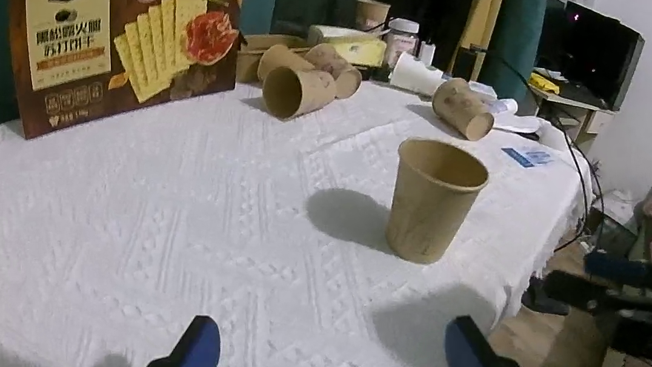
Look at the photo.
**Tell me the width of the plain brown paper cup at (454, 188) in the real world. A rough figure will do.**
6 cm or so.

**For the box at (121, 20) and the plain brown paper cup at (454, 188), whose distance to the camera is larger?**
The more distant is the box.

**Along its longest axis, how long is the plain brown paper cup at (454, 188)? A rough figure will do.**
Around 10 cm, longest side.

